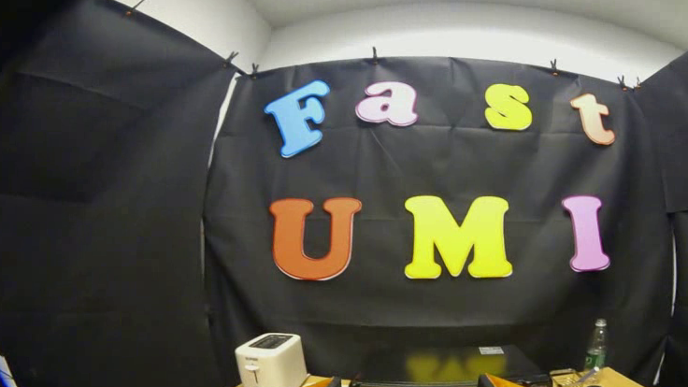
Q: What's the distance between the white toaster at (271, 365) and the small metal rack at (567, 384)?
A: 68.6 centimetres
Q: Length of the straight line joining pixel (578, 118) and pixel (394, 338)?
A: 115.2 centimetres
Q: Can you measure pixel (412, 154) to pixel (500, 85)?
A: 49.1 centimetres
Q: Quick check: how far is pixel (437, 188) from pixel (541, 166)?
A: 37.3 centimetres
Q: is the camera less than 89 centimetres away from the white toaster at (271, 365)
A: yep
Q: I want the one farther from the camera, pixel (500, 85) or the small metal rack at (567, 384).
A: pixel (500, 85)
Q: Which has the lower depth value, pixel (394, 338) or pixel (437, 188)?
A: pixel (394, 338)
